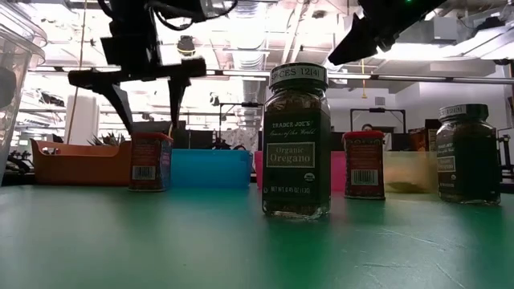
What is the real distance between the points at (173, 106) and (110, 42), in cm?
11.3
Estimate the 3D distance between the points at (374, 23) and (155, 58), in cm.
29.1
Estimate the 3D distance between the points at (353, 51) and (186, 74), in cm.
25.7
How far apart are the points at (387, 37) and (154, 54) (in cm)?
38.7
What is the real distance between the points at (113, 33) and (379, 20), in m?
0.345
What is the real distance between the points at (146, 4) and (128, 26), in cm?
4.3
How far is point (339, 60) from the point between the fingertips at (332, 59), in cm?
1.8
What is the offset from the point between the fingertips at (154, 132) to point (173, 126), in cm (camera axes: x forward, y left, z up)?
-0.2, -2.9, 0.8
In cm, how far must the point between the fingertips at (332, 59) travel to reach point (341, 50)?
3.4
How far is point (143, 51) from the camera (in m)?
0.310
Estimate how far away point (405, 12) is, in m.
0.376
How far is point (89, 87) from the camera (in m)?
0.395
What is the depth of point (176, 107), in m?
0.382
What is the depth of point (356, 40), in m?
0.406
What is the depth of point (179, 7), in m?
0.355
